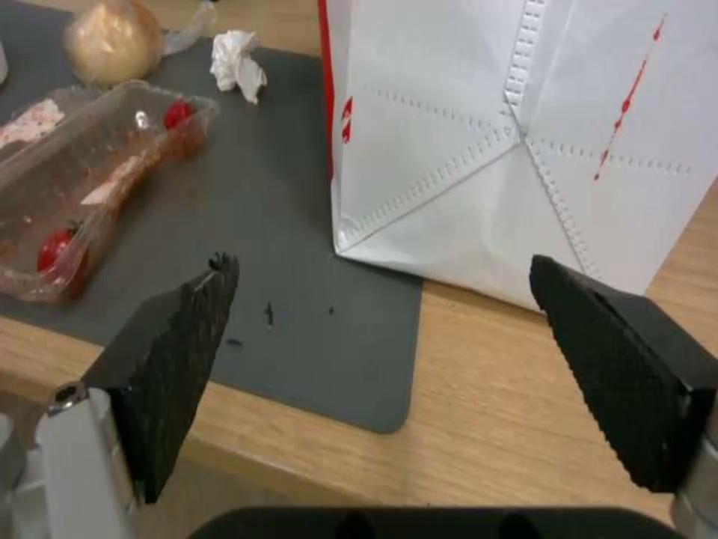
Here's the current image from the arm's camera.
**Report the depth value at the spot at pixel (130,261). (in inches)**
It's about 10.0 inches away.

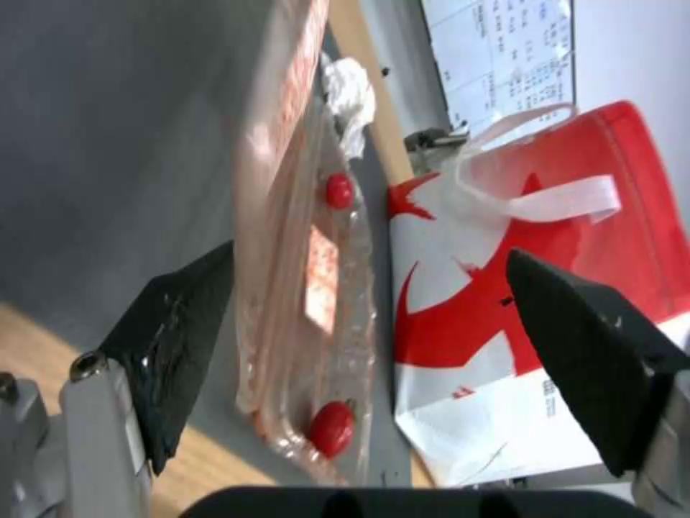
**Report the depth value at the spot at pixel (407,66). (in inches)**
It's about 119.0 inches away.

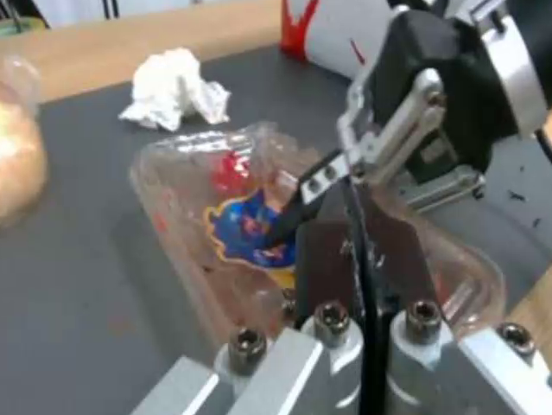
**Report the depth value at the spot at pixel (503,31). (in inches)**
It's about 6.4 inches away.

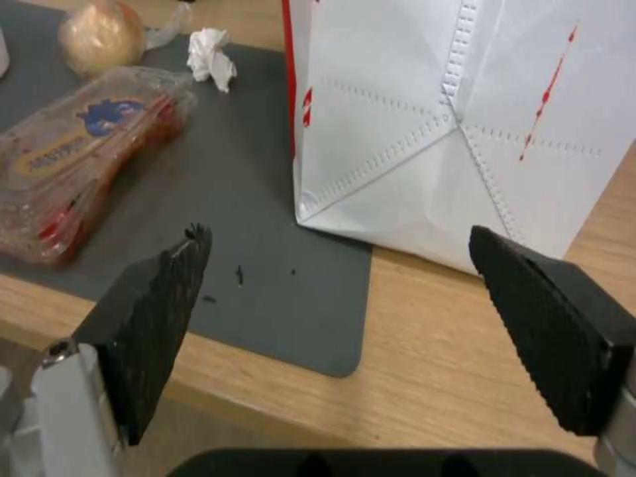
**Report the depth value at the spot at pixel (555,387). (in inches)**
It's about 3.3 inches away.

